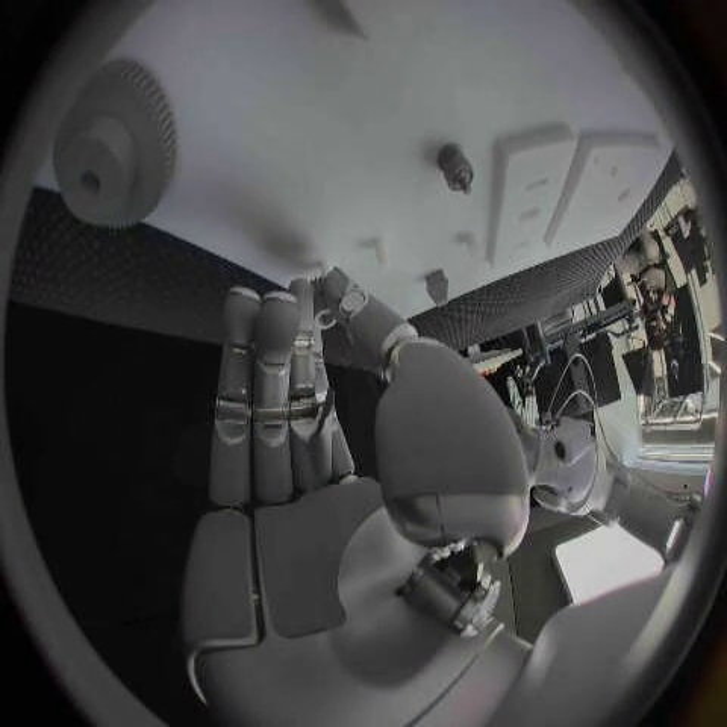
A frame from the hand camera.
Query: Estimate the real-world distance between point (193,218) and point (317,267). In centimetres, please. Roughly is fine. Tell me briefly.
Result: Taking depth into account, point (193,218) and point (317,267) are 9 centimetres apart.
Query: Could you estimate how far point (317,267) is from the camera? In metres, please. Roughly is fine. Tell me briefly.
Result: Point (317,267) sits 0.14 metres from the camera.
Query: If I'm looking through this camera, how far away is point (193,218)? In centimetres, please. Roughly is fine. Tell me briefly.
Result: Along the camera's viewing axis, point (193,218) is 7 centimetres out.
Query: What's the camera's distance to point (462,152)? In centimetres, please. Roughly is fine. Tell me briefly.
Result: From the viewpoint of this photo, point (462,152) is 7 centimetres away.
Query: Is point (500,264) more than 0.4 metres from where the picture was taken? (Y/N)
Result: N
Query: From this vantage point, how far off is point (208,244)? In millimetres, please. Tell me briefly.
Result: The depth of point (208,244) is 92 millimetres.
